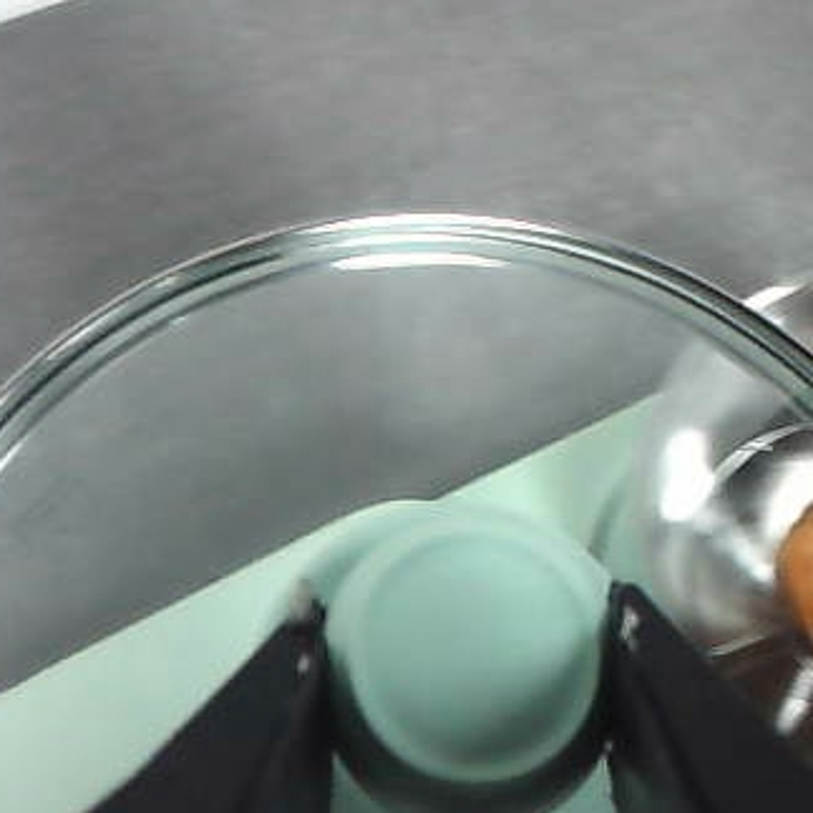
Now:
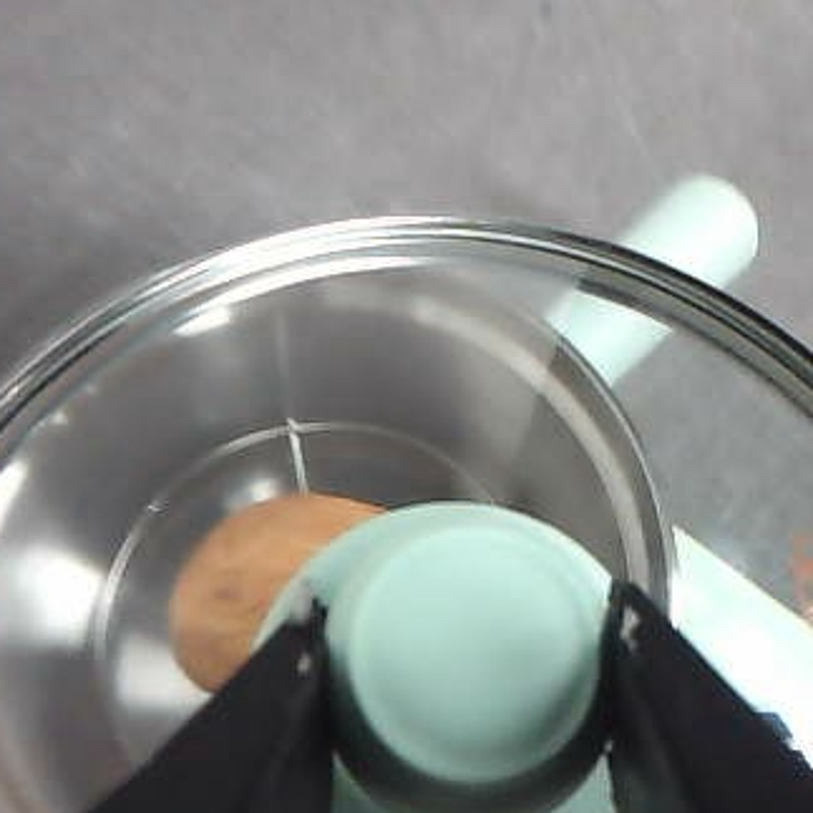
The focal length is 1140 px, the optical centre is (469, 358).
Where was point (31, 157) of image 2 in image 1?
[626, 127]
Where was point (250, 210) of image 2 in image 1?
[799, 228]
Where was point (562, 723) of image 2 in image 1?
moved
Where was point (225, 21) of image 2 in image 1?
out of view
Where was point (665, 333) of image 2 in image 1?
out of view
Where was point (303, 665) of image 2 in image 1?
on the gripper
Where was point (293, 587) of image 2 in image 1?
moved
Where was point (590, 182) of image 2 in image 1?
out of view
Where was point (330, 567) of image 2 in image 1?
moved
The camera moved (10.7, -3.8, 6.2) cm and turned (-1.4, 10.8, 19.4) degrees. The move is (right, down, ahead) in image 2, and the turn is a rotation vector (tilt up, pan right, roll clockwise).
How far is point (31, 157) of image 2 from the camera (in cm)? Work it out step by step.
Same point in image 1: (626, 127)
Lens distortion: small
With the camera's turn undone = (626, 127) rotated by (1.4, -10.8, -19.4) degrees = (324, 96)
Disparity in x = 324 - 31 = 293 px
Pixels from centre = 324 - 469 = -145 px
Depth = (focal length * move right - pixels from centre * move ahead) / disparity = (1140 * 10.7 - (-145) * 6.2) / 293 = (12198 - (-899)) / 293 = 13097 / 293 = 44.7 cm
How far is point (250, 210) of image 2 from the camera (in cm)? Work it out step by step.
Same point in image 1: (799, 228)
Lens distortion: small
With the camera's turn undone = (799, 228) rotated by (1.4, -10.8, -19.4) degrees = (516, 141)
Disparity in x = 516 - 250 = 266 px
Pixels from centre = 516 - 469 = 47 px
Depth = (focal length * move right - pixels from centre * move ahead) / disparity = (1140 * 10.7 - 47 * 6.2) / 266 = (12198 - 291.4) / 266 = 11906.6 / 266 = 44.8 cm
